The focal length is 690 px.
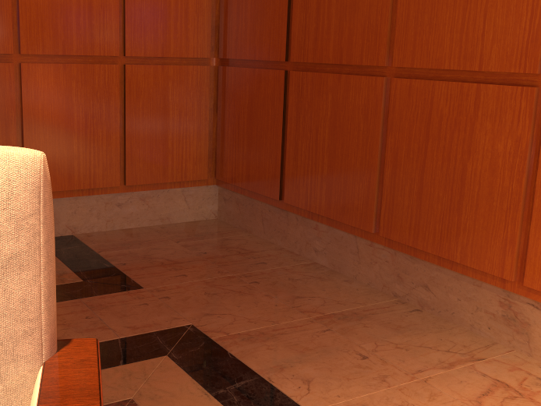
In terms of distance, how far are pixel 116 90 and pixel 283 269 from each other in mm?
1501

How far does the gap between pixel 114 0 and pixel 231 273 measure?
1.77m

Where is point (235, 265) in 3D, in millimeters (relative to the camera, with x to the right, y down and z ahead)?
(-195, 340, 3767)

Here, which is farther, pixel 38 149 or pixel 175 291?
pixel 38 149

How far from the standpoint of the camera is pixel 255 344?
276 cm

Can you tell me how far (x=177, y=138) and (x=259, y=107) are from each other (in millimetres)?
638

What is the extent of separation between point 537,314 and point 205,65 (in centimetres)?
262

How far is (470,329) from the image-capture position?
3.03 m

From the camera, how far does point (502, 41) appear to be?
107 inches

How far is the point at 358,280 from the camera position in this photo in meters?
3.61

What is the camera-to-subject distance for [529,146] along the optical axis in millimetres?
2659

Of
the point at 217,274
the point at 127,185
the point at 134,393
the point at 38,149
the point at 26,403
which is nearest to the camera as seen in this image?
the point at 26,403

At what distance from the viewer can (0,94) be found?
12.4 ft

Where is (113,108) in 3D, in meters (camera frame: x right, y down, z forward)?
(-0.96, -0.58, 4.16)

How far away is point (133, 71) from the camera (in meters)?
4.18

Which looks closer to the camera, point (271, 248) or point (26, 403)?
point (26, 403)

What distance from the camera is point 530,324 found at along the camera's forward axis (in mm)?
2781

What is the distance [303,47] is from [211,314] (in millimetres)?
1558

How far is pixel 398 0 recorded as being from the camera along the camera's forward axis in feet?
10.3

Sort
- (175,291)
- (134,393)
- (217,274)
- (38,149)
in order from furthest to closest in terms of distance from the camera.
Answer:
(38,149), (217,274), (175,291), (134,393)

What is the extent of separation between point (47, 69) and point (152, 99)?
2.24ft

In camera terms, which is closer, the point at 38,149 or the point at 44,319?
the point at 44,319

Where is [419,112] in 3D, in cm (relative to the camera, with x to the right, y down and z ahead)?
(65, -40, 310)
